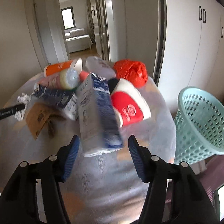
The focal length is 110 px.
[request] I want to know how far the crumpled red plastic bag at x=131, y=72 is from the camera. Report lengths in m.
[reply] 0.249 m
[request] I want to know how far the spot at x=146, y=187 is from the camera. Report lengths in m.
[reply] 0.125 m
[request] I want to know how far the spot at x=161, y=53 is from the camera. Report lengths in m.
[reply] 0.466 m
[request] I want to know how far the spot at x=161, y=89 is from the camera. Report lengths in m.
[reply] 0.643 m
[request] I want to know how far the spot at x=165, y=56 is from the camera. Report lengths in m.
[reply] 0.466 m
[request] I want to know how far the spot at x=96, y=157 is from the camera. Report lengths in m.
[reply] 0.162 m
